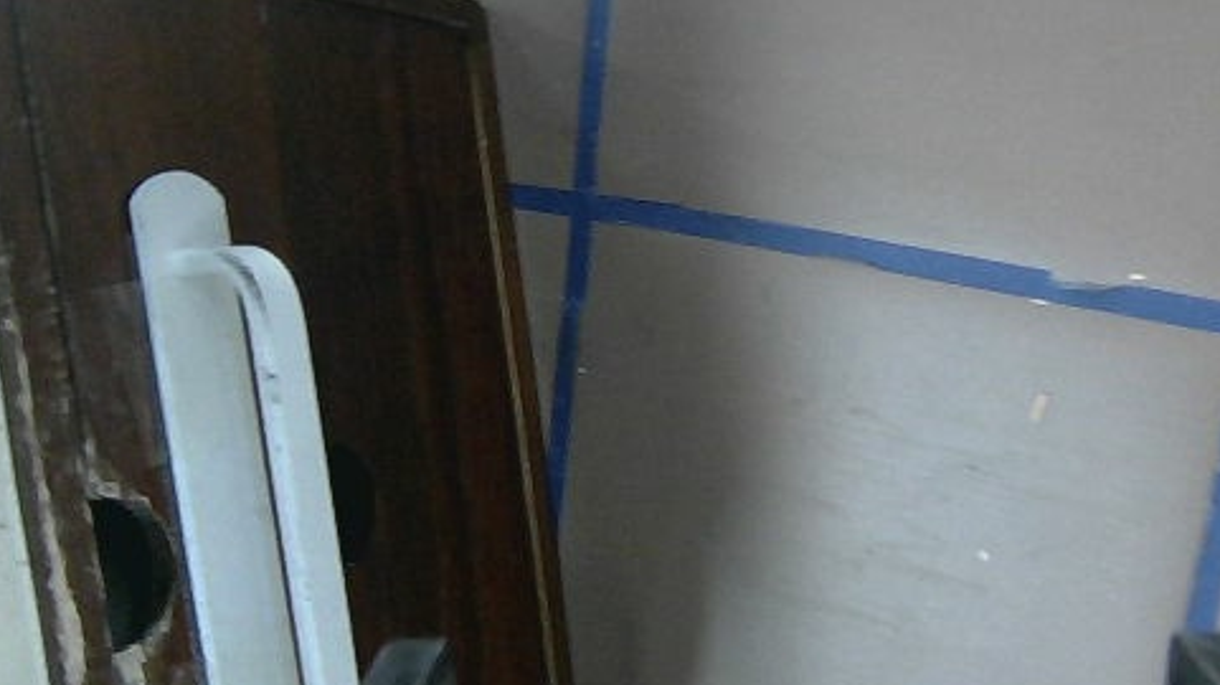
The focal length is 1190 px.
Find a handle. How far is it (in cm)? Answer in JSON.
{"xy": [239, 427], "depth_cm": 31.3}
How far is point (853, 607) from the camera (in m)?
0.418
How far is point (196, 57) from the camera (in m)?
0.327
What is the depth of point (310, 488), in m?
0.308
